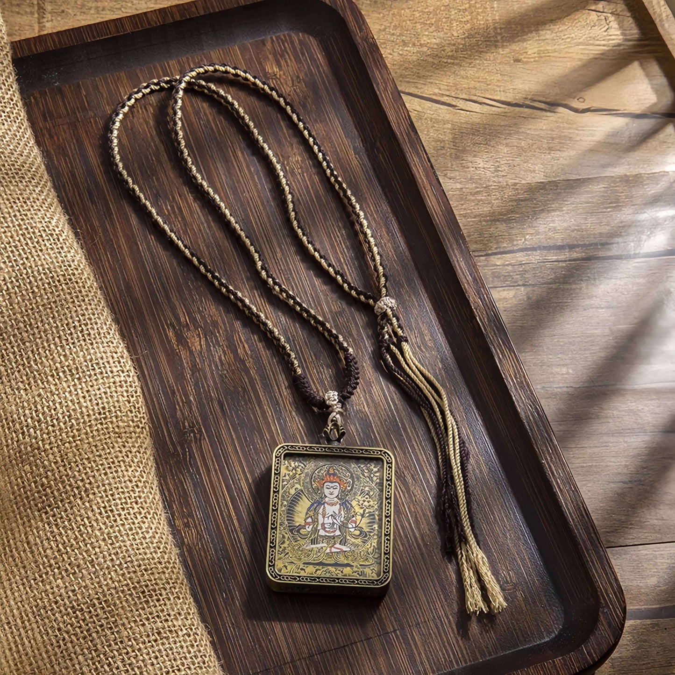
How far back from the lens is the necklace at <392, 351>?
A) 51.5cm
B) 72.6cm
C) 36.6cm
C) 36.6cm
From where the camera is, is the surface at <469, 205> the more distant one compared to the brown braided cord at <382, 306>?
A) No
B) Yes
B) Yes
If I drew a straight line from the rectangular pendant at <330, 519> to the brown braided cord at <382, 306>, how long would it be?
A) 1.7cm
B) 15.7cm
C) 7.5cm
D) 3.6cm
C) 7.5cm
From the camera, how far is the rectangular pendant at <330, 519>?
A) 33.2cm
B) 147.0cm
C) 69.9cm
A) 33.2cm
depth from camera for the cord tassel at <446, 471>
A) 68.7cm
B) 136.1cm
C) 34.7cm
C) 34.7cm
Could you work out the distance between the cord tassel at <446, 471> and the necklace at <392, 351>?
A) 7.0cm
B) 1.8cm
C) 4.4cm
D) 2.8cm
C) 4.4cm
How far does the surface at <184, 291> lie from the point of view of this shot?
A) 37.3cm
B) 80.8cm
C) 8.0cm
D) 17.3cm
A) 37.3cm
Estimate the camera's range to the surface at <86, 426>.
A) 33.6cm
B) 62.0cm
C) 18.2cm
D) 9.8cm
A) 33.6cm
